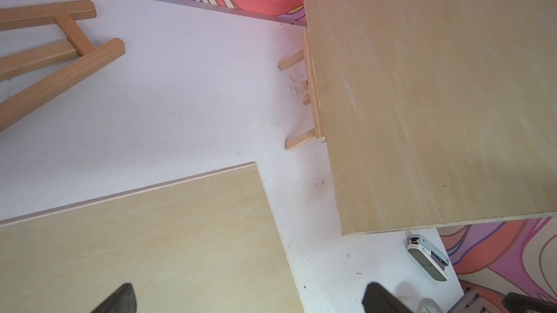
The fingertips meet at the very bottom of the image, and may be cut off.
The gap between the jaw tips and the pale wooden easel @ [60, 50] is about 15.4 inches.
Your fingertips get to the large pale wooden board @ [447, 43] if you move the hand 10.0 inches right, 3.2 inches up and 10.7 inches forward.
